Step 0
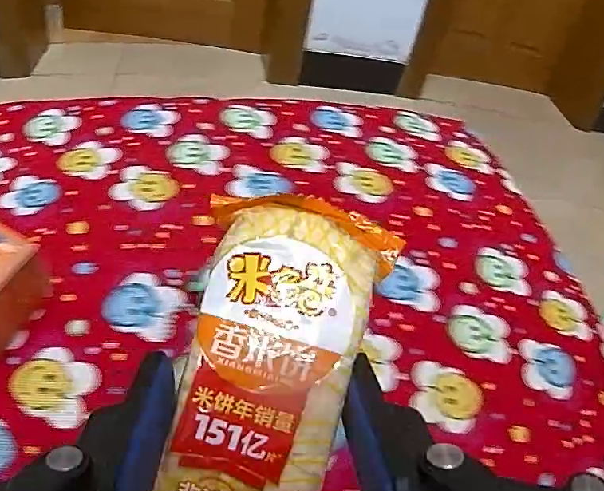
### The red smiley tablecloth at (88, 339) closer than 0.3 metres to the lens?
yes

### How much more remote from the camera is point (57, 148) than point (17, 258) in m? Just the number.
0.115

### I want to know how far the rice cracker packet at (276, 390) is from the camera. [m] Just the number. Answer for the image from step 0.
0.103

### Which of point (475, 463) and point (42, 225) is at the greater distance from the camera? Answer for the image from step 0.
point (42, 225)

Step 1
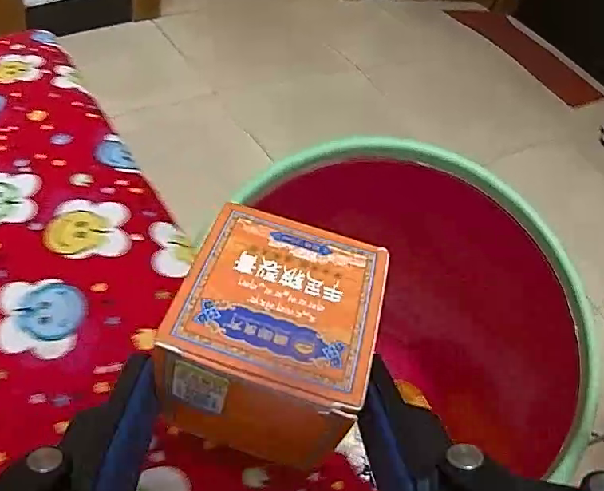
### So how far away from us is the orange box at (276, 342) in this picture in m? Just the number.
0.098

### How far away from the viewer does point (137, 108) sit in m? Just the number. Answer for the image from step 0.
0.339

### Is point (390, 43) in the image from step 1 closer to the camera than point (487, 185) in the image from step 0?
no

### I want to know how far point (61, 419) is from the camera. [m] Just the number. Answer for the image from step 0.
0.180

